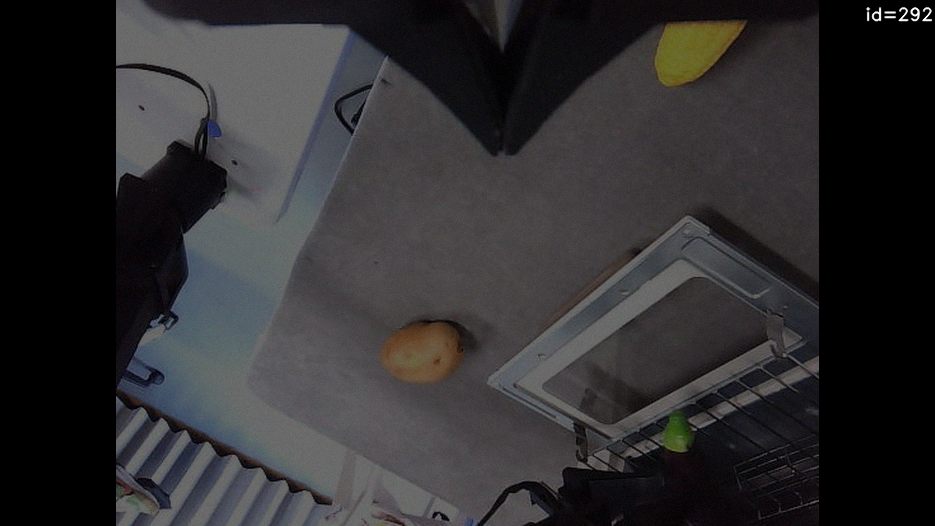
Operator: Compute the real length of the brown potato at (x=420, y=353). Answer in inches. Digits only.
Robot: 3.5
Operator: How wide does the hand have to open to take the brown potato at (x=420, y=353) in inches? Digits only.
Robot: 2.5
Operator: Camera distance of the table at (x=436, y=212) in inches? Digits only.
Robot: 20.3
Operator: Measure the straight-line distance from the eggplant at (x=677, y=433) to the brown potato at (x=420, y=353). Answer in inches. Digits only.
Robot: 10.0
